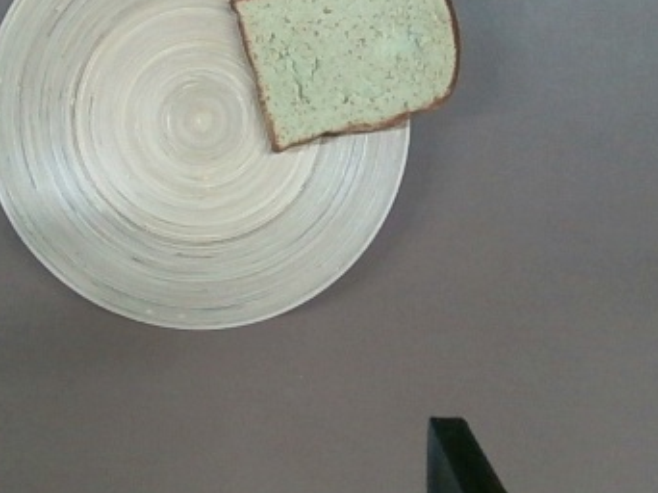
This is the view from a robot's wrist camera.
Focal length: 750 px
Only counting the approach direction, the plate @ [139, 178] is forward of the fingertip plane by 0.394 m.
From the look of it, the bread is 0.498 m from the camera.
To aim directly at the bread, the end effector must shift, in its own camera frame, up.
The TCP must translate sideways to align with the bread, by 0.073 m to the right.
According to the wrist camera, the plate sits relative to the claw's center line at 0.009 m up.
